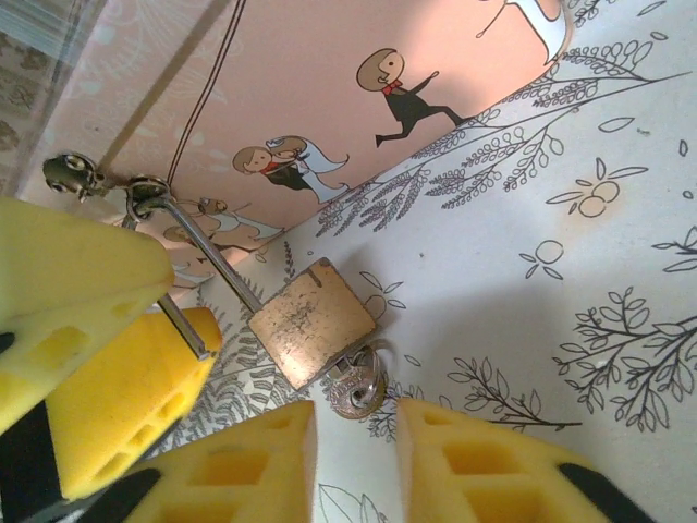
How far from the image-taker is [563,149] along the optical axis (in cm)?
9.8

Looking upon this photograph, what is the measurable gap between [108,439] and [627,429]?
0.130m

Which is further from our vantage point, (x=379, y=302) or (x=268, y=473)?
(x=379, y=302)

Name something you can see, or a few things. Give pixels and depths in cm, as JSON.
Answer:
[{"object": "key", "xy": [354, 393], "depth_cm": 12.1}, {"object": "padlock", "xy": [310, 320], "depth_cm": 11.6}]

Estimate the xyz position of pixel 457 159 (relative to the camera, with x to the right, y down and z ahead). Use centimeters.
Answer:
(3.0, -2.9, 12.0)

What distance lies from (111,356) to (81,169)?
0.057m

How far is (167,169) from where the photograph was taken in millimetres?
130

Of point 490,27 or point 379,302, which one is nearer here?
point 490,27

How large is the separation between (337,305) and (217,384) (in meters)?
0.093

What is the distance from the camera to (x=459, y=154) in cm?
12.0

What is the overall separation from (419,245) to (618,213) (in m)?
0.050

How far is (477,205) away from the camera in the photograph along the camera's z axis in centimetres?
11.1

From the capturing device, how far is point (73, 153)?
11.9cm

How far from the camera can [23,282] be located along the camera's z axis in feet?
0.243

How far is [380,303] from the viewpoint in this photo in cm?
12.6

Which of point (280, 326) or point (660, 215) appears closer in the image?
point (660, 215)

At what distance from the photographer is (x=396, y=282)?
0.124 meters

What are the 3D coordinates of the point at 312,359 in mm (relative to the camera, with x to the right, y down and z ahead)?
(-11, 26, 114)
